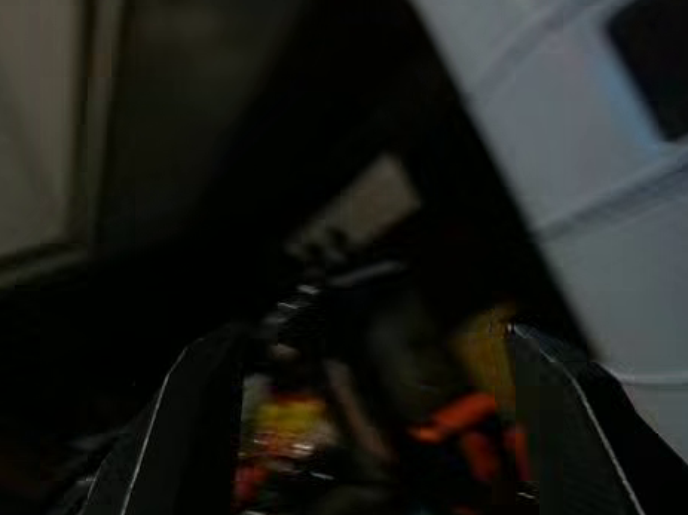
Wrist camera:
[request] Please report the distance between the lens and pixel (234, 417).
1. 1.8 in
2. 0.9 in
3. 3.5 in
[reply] 3
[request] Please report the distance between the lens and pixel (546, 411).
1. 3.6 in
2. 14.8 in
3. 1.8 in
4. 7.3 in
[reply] 1
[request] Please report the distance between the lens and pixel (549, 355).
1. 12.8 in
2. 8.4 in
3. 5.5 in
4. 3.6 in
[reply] 4
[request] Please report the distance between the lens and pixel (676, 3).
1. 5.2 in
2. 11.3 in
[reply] 2
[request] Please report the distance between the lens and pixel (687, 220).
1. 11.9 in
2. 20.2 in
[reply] 1
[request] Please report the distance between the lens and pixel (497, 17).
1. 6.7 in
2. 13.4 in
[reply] 2
